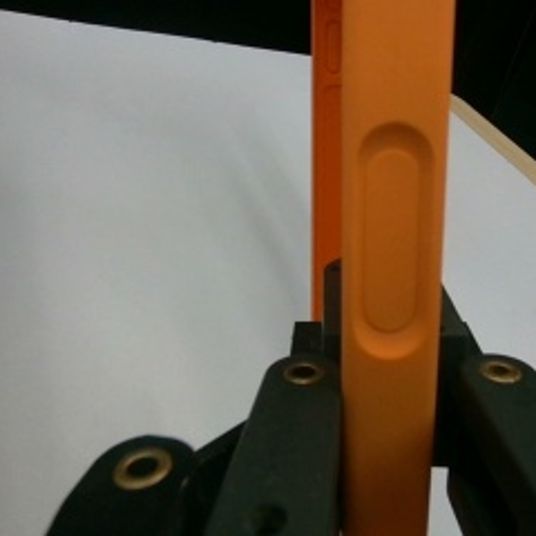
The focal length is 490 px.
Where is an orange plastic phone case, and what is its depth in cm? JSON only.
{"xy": [398, 32], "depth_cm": 5.4}
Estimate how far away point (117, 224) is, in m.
0.255
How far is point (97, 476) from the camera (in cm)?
5.5
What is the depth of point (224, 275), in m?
0.251
